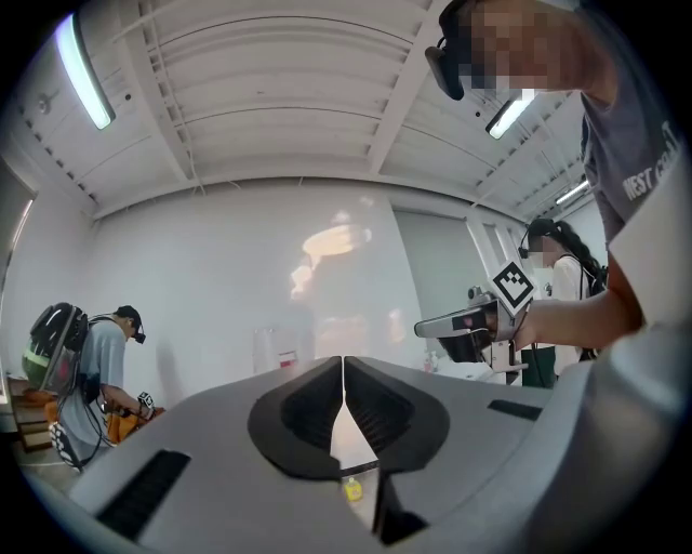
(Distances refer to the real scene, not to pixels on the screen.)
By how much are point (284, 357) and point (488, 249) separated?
285.8 cm

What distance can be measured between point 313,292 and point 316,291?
0.084 ft

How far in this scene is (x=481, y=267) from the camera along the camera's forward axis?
1950mm

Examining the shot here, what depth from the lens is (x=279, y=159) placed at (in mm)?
1341

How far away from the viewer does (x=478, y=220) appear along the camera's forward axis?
6.884 ft

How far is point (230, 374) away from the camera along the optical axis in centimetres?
89.3

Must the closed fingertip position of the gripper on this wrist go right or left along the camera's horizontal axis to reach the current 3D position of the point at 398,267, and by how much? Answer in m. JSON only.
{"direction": "right", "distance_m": 0.473}

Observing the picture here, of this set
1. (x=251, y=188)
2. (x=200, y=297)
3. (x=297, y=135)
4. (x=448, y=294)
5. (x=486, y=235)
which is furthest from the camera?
(x=486, y=235)

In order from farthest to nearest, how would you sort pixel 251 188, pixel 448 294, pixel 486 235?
pixel 486 235, pixel 448 294, pixel 251 188

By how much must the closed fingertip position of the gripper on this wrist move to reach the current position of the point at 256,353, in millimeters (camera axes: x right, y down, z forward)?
(-466, 344, 634)

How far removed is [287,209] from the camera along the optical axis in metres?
1.398

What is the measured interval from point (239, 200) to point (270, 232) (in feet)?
1.732

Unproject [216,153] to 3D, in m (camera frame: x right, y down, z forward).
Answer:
(-1.220, -1.181, 1.088)

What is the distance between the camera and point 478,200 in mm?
2003

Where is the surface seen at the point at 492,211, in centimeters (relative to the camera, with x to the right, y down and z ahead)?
(275.1, -122.1, 230.9)

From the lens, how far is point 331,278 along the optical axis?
1.266m

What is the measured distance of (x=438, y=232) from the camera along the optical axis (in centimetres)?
195.2

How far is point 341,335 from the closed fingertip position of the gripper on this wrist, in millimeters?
1094

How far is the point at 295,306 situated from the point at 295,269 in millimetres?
286

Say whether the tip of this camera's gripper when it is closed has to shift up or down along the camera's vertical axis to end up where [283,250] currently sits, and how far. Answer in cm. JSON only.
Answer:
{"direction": "up", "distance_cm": 26.7}

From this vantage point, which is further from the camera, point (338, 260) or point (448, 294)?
point (448, 294)

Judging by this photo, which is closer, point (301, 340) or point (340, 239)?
point (301, 340)

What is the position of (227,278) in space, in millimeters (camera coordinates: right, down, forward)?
(-905, 14, 1103)

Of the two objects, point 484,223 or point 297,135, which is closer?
point 297,135

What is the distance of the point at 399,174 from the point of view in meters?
1.631

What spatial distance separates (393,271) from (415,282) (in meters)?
0.385

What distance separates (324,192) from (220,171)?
1.065 meters
